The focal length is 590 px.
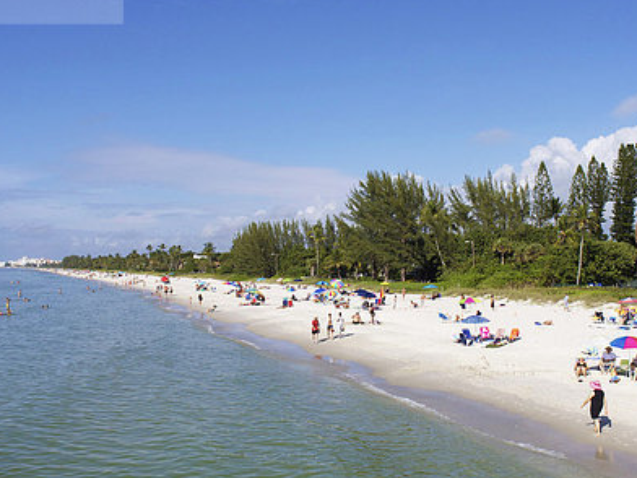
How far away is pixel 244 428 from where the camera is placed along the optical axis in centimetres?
1960

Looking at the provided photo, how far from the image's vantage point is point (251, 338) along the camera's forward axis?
139 feet

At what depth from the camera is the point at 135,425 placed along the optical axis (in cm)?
2034

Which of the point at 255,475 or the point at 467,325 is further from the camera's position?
the point at 467,325

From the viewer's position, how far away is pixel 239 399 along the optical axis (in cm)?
2357

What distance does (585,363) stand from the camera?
2247cm

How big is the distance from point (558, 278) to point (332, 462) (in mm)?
50116

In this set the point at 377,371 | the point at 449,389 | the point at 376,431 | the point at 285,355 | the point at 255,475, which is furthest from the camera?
the point at 285,355

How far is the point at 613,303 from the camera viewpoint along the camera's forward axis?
136 ft

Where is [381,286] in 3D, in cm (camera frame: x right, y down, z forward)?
(814, 622, 7532)

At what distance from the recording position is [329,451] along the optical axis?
56.2 feet

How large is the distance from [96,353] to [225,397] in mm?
16297

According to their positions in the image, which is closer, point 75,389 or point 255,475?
point 255,475

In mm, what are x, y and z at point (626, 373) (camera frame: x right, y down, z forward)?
(11804, 5159, 21697)

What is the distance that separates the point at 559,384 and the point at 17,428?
19.3m

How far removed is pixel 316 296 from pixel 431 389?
1651 inches

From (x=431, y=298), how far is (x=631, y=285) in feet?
68.4

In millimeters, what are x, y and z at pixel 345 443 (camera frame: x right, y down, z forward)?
(830, 6129, 17702)

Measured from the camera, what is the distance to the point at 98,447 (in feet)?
59.5

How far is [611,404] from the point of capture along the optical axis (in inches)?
735

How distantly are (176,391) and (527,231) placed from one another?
61.4 meters

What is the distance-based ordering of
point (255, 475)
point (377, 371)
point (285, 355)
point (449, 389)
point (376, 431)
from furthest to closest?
point (285, 355), point (377, 371), point (449, 389), point (376, 431), point (255, 475)

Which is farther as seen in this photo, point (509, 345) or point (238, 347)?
point (238, 347)
